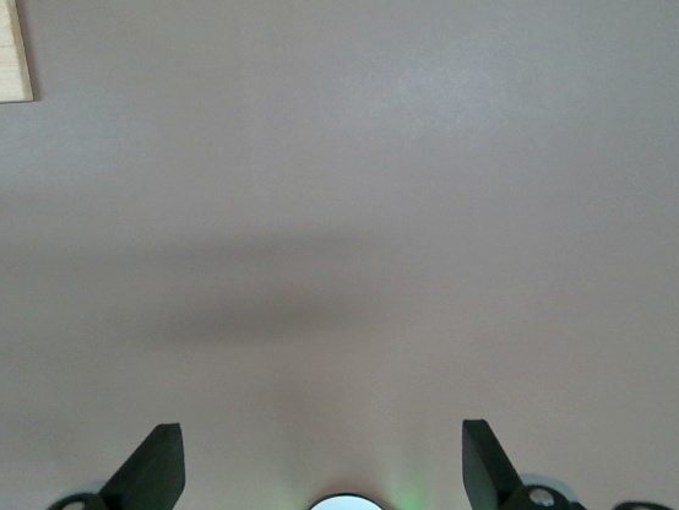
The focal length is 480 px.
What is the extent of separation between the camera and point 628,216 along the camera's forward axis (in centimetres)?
61.1

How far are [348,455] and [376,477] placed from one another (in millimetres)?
57

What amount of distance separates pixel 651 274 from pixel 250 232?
0.55 m

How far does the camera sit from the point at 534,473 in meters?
0.70

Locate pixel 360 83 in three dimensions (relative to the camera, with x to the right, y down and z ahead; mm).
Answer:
(27, -216, 598)

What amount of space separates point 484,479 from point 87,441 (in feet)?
2.58

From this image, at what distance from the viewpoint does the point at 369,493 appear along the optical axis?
2.389 feet

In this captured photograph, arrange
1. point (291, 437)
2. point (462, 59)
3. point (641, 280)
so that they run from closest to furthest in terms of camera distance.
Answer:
point (462, 59) → point (641, 280) → point (291, 437)

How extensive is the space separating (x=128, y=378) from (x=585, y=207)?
0.69 meters

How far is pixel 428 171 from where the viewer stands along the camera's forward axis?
616 millimetres

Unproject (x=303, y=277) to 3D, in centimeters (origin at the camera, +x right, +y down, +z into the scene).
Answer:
(-5.0, 3.1, 65.9)

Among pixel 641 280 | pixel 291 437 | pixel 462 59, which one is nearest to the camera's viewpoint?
pixel 462 59

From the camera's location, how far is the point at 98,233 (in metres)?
0.66

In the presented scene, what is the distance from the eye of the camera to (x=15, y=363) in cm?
71.7

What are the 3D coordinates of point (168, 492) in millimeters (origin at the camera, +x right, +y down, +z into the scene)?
(-50, 70, 140)

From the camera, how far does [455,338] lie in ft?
2.18

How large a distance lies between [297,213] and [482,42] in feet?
1.04

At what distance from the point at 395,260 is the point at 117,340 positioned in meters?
0.42

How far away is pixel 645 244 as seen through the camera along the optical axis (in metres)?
0.62

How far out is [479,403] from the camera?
2.240 feet

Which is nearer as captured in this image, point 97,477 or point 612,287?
point 612,287

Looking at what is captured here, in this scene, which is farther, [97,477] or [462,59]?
[97,477]
